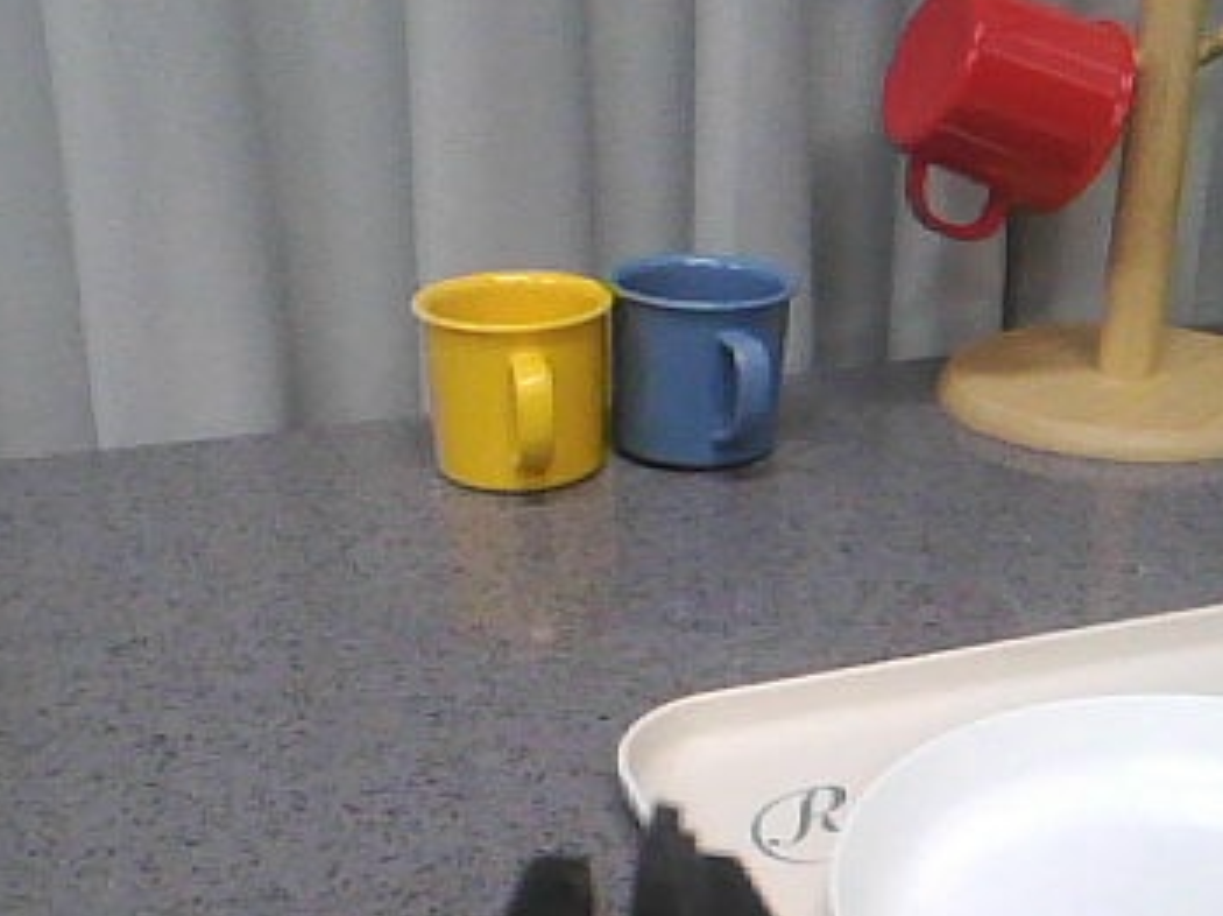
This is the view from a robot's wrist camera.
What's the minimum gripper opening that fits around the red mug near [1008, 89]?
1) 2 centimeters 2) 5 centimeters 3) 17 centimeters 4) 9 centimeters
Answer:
4) 9 centimeters
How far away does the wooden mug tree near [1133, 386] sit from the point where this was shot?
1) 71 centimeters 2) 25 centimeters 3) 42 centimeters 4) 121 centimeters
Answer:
1) 71 centimeters
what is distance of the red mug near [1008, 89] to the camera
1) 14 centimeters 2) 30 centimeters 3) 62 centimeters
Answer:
3) 62 centimeters
